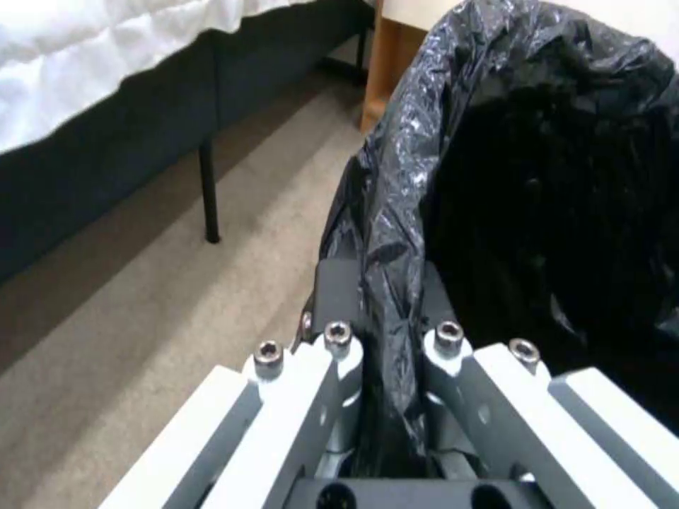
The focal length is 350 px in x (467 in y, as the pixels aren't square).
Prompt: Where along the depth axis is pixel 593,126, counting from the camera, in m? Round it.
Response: 0.17 metres

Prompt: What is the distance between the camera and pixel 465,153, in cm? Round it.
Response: 18 centimetres

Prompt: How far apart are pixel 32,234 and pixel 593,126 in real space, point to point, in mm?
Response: 472 millimetres

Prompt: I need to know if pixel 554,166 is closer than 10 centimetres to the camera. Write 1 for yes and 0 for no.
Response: 0

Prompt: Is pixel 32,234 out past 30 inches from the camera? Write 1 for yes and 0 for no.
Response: 0

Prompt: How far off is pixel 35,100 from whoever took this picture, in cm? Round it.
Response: 27 centimetres

